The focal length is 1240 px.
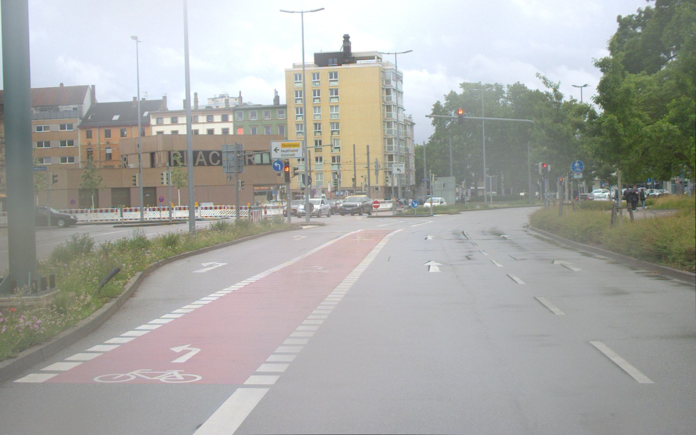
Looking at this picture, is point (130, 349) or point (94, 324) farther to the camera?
point (94, 324)

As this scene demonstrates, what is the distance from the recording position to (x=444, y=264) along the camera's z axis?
29061 mm

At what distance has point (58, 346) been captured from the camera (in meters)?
11.9

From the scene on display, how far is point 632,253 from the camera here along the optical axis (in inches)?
1198

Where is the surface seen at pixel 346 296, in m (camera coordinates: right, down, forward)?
(0.01, 1.31, 19.63)

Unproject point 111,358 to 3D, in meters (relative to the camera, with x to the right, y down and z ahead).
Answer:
(-2.27, 1.40, 12.04)

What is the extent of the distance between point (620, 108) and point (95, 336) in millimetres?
24643

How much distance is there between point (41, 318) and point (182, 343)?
1891 millimetres

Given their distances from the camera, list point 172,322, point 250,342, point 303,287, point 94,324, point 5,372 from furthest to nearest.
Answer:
1. point 303,287
2. point 172,322
3. point 94,324
4. point 250,342
5. point 5,372

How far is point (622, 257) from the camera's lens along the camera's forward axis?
102ft

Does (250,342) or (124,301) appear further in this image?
(124,301)

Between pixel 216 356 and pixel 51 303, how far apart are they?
11.1ft

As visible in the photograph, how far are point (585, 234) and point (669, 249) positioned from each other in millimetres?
14762

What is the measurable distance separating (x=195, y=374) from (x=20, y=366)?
151cm

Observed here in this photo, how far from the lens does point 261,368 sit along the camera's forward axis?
36.8 feet

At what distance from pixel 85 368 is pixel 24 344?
0.70m

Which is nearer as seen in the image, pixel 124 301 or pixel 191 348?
pixel 191 348

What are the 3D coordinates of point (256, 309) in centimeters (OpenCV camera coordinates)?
(-124, 133, 1729)

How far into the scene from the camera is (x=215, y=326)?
15.1 m

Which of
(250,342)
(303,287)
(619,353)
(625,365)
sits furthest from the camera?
(303,287)

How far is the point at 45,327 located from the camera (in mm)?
11941

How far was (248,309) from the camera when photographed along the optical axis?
57.1 ft

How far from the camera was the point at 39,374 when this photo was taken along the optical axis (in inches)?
428
